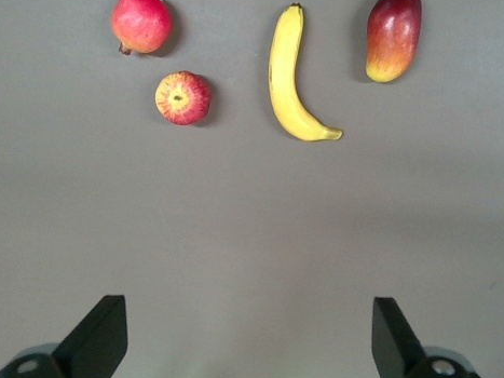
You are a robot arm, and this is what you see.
Quick one: in the image, is the apple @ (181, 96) right of the banana or left of it?
Left.
Would the apple turn out narrow enough for fingers spreading to 11 cm?
Yes.
